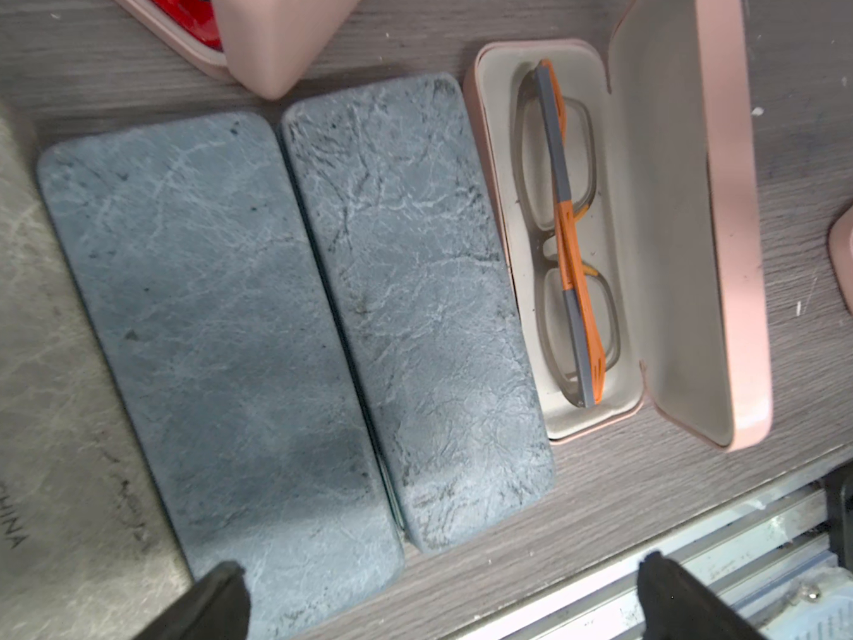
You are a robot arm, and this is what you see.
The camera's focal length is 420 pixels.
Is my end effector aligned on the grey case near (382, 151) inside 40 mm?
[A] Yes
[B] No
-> [B]
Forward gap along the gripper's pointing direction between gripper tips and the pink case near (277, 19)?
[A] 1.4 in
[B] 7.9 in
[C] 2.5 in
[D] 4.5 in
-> [C]
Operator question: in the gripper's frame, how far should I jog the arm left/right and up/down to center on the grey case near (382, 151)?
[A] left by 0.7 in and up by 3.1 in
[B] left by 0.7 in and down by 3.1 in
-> [A]
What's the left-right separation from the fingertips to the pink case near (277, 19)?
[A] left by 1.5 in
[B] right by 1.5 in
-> [A]
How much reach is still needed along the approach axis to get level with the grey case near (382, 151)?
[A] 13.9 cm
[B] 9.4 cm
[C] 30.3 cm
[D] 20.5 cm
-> [B]
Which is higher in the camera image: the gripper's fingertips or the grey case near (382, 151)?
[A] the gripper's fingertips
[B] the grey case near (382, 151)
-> [B]
